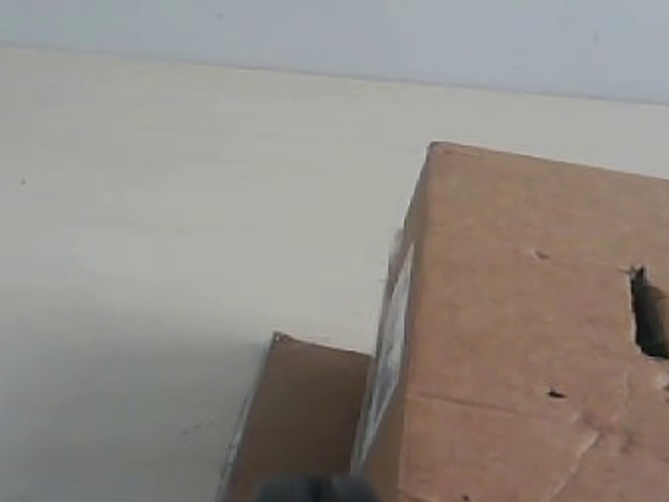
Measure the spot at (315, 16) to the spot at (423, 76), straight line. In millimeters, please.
87
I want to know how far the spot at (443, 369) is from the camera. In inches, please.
10.1
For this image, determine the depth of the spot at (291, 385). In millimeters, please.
403
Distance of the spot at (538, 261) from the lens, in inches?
12.1
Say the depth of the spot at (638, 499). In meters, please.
0.227
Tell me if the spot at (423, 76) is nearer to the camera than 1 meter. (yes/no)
Yes.
